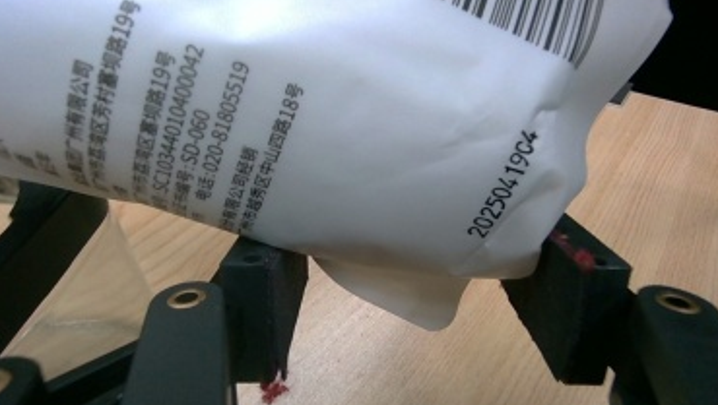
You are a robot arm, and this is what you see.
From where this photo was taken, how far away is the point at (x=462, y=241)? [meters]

About 0.066 m from the camera.

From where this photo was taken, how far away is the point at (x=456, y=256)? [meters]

About 0.068 m from the camera.

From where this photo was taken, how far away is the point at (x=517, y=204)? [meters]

About 0.064 m from the camera.

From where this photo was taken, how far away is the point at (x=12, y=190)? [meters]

About 0.107 m from the camera.

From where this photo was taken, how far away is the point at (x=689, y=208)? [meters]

About 0.227 m from the camera.

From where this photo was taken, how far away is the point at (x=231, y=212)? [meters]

About 0.063 m from the camera.

